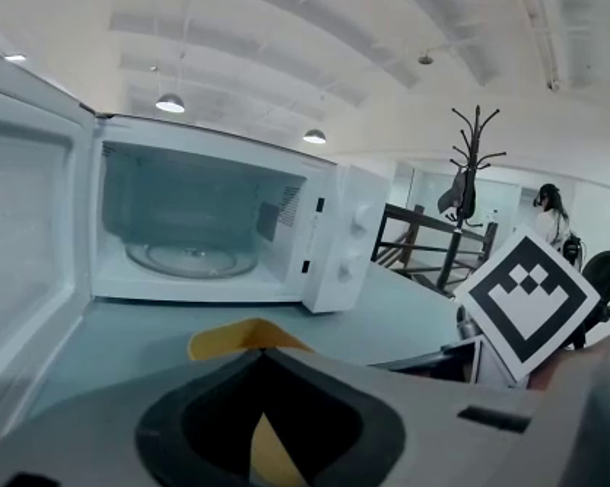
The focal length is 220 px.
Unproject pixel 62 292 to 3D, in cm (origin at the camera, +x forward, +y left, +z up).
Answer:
(14.1, 24.8, -5.4)

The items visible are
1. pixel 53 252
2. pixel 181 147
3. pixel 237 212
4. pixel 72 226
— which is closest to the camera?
pixel 53 252

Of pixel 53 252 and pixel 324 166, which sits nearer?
pixel 53 252

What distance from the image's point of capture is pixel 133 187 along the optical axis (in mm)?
378

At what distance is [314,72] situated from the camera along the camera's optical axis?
3.855 meters

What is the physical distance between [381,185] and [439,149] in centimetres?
472.4

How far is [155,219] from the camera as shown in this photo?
1.396 ft

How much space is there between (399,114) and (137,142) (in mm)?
5407

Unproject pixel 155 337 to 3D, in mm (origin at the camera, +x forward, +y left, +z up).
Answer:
(208, 171, -114)

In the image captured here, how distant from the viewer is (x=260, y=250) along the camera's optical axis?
1.489ft

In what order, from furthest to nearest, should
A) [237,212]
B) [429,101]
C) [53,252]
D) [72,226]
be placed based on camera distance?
[429,101], [237,212], [72,226], [53,252]

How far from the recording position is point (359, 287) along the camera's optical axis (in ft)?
1.302

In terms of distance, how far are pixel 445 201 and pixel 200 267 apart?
1373 millimetres

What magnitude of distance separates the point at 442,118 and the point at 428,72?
0.922m

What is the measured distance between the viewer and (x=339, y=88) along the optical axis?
4280mm

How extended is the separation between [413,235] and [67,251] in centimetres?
477.7

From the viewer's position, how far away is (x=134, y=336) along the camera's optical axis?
0.195 meters

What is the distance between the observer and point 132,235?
367 millimetres

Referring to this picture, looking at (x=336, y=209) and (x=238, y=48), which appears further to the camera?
(x=238, y=48)

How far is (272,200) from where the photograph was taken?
0.434 meters

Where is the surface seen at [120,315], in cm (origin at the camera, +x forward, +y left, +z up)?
(21.2, 23.1, -9.6)

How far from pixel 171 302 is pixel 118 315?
7.9cm

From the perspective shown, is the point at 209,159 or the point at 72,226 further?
the point at 209,159
